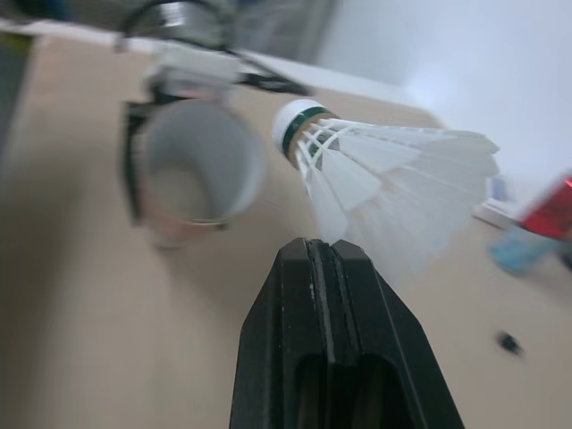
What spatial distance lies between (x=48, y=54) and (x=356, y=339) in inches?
20.91

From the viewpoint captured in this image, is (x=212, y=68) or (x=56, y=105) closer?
(x=212, y=68)

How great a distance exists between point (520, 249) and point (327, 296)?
0.48 m

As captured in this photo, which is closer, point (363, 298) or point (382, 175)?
point (363, 298)

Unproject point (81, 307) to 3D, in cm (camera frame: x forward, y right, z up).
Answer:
(23.1, -13.4, -6.0)

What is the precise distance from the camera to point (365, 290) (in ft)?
0.22

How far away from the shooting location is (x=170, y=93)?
0.24m

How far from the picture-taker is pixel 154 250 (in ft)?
0.92

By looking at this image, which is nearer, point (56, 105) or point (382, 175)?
point (382, 175)

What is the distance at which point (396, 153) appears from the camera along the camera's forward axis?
113 millimetres

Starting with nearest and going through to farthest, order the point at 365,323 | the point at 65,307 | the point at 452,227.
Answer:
the point at 365,323, the point at 452,227, the point at 65,307

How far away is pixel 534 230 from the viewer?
1.394 ft

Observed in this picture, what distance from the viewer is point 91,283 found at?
24.5 centimetres

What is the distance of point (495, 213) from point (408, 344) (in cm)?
56.1

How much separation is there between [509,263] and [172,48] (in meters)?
0.47

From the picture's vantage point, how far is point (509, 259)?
0.45 meters

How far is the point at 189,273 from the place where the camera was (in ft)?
0.91

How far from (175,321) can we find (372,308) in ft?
0.70

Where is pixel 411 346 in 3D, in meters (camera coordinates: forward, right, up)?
(0.060, 0.022, -0.022)

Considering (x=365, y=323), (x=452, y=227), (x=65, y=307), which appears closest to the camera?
(x=365, y=323)

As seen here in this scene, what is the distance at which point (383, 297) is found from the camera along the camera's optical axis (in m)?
0.07

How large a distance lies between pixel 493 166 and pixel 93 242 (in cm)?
26.8

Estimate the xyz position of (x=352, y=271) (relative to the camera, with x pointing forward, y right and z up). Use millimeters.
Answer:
(71, 14, -11)
